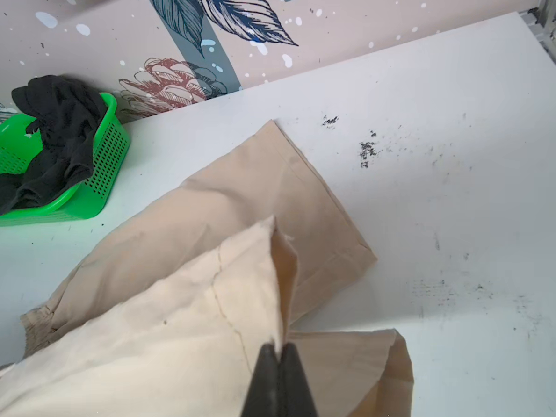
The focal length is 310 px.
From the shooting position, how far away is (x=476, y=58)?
49.0 centimetres

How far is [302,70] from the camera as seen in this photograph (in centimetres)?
62.9

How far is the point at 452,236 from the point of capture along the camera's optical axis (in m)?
0.387

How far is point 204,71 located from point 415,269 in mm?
530

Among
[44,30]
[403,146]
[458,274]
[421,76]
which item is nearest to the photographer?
[458,274]

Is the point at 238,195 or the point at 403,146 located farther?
the point at 238,195

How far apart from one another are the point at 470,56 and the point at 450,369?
440 millimetres

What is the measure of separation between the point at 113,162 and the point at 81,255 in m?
0.175

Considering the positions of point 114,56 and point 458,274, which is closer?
point 458,274

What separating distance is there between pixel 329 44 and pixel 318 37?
0.026 meters

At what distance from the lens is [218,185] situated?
0.551 metres

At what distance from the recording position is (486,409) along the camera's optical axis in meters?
0.312

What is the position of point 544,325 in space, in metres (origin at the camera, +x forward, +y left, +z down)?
(0.323, -0.265, 0.107)

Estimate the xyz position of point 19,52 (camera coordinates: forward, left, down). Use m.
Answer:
(0.610, 0.519, -0.295)

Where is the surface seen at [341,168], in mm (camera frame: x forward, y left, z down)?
(484, -98, -60)

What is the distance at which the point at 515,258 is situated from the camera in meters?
0.355

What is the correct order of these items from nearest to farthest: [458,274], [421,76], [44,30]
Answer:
[458,274]
[421,76]
[44,30]

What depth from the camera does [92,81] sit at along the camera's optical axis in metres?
0.664

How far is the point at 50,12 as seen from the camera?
0.546 metres

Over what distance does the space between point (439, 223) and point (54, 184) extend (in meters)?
0.589

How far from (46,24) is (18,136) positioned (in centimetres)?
30.8

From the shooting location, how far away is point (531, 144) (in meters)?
0.402

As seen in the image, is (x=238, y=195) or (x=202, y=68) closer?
(x=238, y=195)
